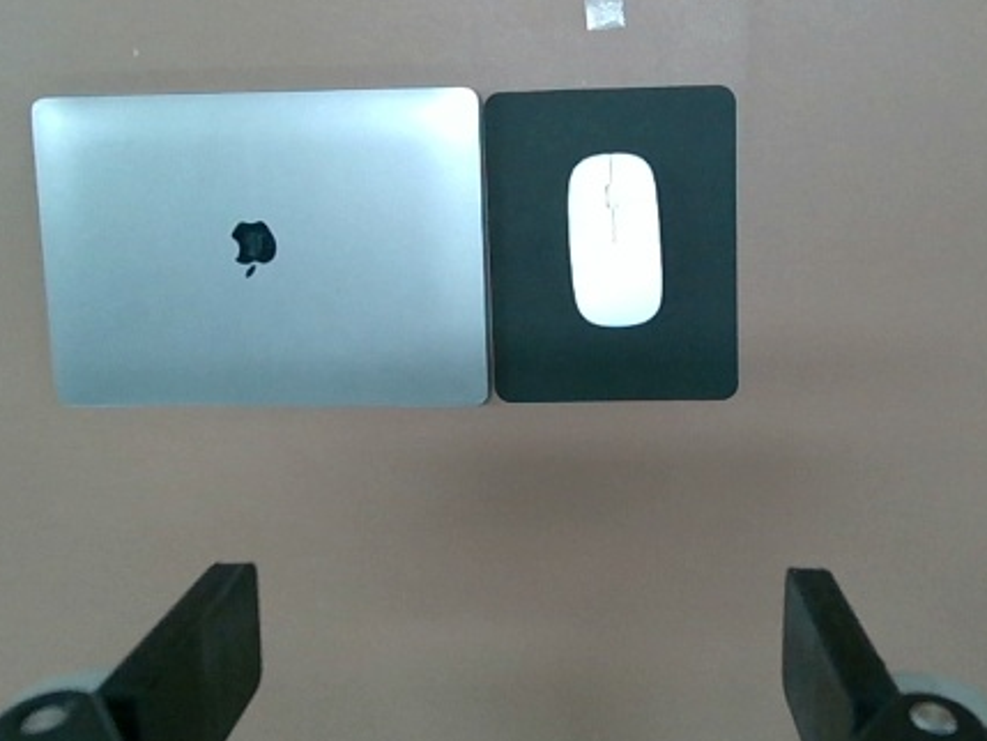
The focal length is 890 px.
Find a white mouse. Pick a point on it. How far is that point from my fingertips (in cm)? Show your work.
Where the fingertips would meet: at (524, 588), depth: about 16.4 cm
White mouse: at (610, 185), depth: about 58.1 cm
Ahead = object depth - fingertip depth = 58.1 - 16.4 = 41.7 cm
Right of the fingertips: about 3.0 cm
Down from the fingertips: about -10.5 cm
Total distance = sqrt(ahead^2 + right^2 + down^2) = sqrt(41.7^2 + 3.0^2 + (-10.5)^2) = 43.1 cm
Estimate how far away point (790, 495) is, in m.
0.601
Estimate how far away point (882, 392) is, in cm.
58.9
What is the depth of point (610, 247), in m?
0.586
